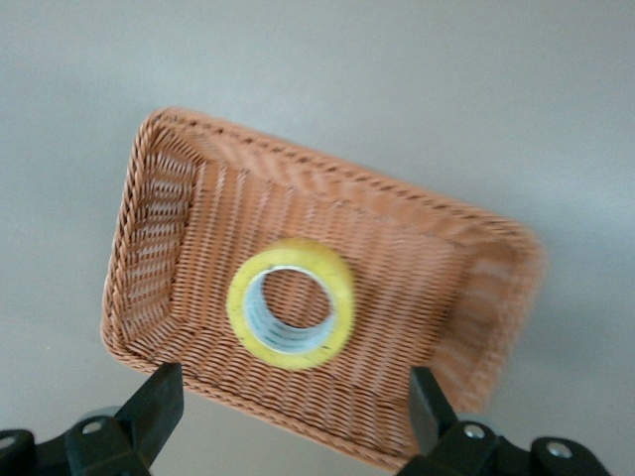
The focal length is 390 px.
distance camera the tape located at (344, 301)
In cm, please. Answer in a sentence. The camera is separated from the tape located at (344, 301) by 32.5 cm.
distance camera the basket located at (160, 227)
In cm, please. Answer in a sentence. The camera is separated from the basket located at (160, 227) by 36.5 cm.
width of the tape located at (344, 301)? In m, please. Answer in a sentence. The breadth of the tape located at (344, 301) is about 0.113 m.
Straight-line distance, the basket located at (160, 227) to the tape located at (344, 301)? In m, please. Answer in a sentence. The 3D distance between the basket located at (160, 227) and the tape located at (344, 301) comes to 0.189 m.
